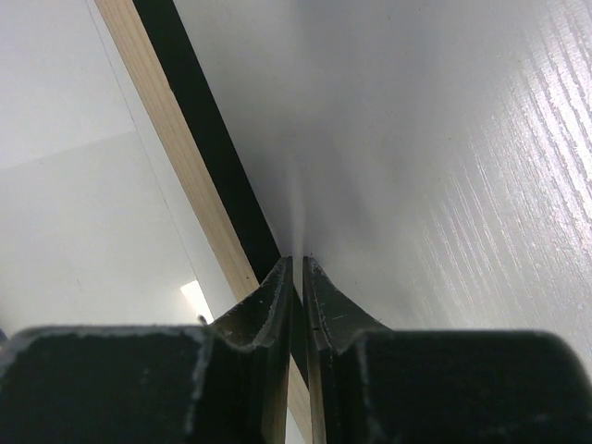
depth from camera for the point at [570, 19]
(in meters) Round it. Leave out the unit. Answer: 0.09
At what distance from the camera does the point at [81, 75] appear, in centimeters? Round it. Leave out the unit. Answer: 16
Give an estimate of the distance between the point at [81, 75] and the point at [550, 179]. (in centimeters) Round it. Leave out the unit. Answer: 19
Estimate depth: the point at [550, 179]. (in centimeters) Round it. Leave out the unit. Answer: 10
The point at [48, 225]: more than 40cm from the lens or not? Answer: no
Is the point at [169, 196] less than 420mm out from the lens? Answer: yes
